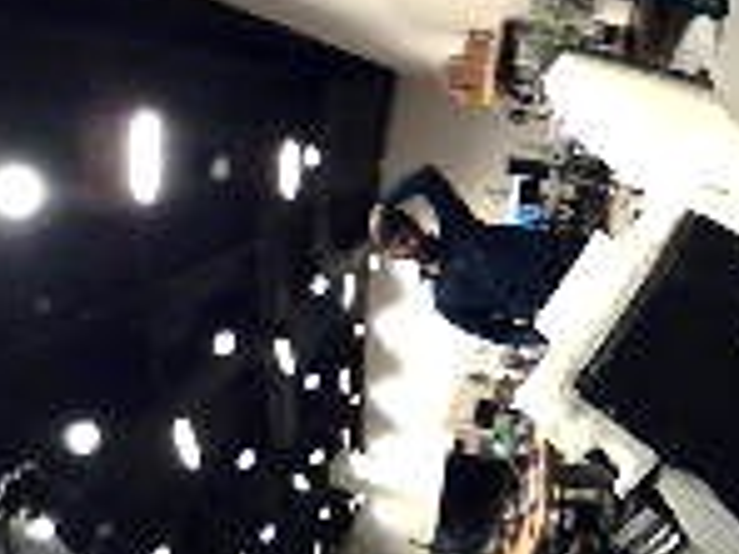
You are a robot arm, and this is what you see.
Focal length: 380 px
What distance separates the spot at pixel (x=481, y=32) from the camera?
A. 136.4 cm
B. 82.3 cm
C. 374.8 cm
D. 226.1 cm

D

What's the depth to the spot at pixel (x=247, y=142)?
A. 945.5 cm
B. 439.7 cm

B

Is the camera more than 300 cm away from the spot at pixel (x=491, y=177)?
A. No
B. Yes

B

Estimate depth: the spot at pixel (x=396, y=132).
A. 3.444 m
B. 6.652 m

B

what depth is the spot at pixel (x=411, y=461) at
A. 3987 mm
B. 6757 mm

B

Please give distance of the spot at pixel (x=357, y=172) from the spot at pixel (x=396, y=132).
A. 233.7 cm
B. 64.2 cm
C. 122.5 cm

C

